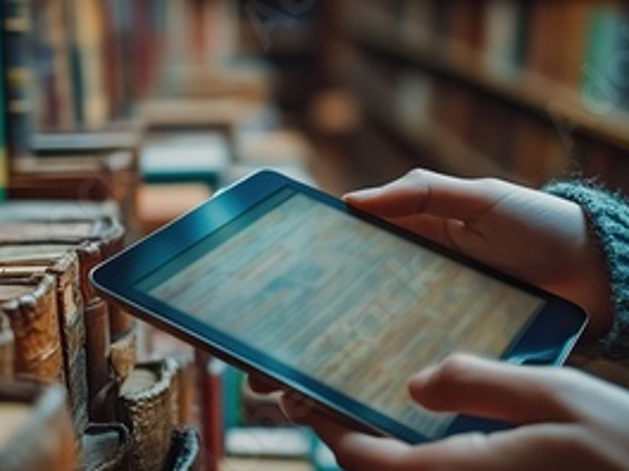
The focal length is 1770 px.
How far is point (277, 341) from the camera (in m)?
0.702
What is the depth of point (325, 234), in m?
0.767
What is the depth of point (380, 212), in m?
0.794
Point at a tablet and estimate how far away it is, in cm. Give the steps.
Location: (334, 300)
Edge pixels: (120, 253), (568, 353)
Apparent span = sqrt((568 - 120)^2 + (353 - 253)^2) = 459 px
Physical span: about 19.0 cm
Distance = focal length * physical span / apparent span = 1770 * 19.0 / 459 = 73.3 cm
